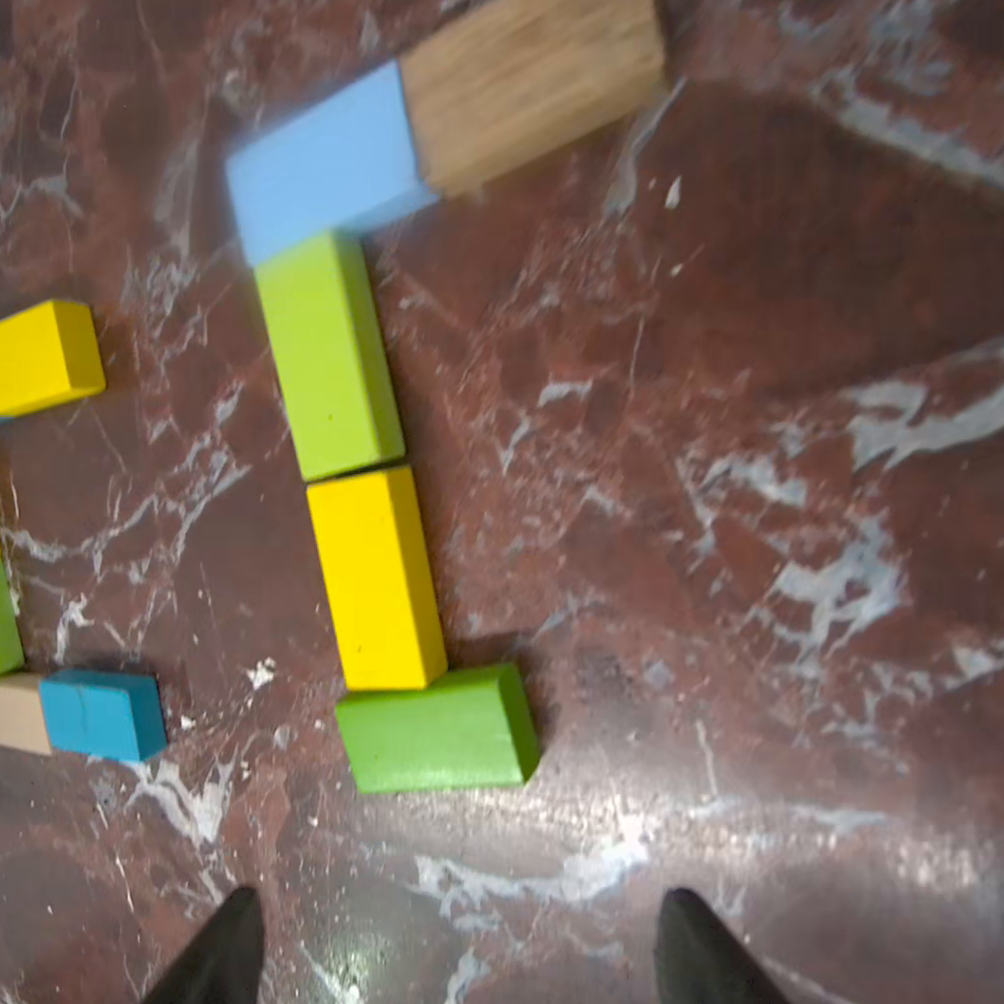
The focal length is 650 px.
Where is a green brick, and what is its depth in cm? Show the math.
Location: (450, 734)
Opposite edges: (429, 685), (448, 788)
Apparent size = sqrt((448 - 429)^2 + (788 - 685)^2) = 105 px
Physical size ≈ 3.0 cm
Depth = focal length * physical size / apparent size = 650 * 3.0 / 105 = 18.6 cm
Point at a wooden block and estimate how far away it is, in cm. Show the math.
Location: (546, 65)
Opposite edges: (412, 123), (653, 4)
Apparent size = sqrt((653 - 412)^2 + (123 - 4)^2) = 269 px
Physical size ≈ 5.9 cm
Depth = focal length * physical size / apparent size = 650 * 5.9 / 269 = 14.3 cm
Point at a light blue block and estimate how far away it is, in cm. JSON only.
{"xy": [327, 173], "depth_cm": 17.5}
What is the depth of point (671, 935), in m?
0.09
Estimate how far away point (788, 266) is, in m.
0.14
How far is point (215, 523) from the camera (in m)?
0.24
